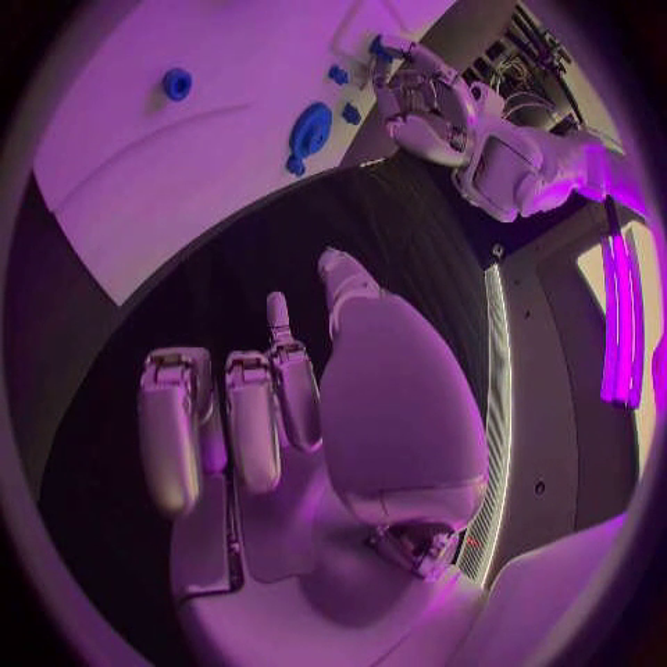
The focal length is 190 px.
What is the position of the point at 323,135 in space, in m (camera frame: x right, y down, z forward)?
(-0.006, -0.191, 0.178)

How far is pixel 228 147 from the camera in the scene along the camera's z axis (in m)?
0.117

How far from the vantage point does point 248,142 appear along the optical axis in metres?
0.130

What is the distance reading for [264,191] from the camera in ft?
0.699

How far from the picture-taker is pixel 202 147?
0.313 ft

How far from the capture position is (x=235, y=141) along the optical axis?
0.117m

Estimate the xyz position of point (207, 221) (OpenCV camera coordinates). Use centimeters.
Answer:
(-13.1, -9.7, 16.5)

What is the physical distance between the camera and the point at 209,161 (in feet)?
0.366

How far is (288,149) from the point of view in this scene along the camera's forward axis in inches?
7.15

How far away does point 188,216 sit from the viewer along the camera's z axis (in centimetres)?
13.4

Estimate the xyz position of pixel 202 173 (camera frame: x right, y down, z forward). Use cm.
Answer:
(-10.6, -10.8, 11.4)

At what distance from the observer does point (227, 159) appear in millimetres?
126
